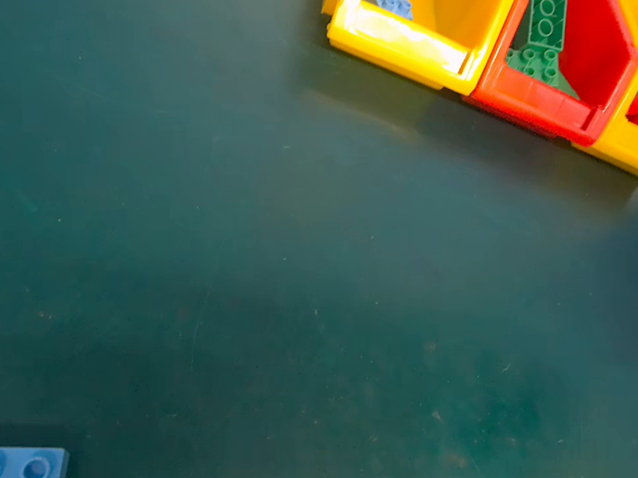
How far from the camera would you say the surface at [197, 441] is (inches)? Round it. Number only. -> 8
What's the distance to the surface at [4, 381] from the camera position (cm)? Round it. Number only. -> 18
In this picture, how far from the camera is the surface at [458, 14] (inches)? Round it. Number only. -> 15
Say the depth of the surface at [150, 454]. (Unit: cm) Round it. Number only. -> 19
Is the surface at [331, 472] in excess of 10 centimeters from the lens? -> Yep.
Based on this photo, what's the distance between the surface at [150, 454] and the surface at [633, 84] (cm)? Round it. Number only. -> 42
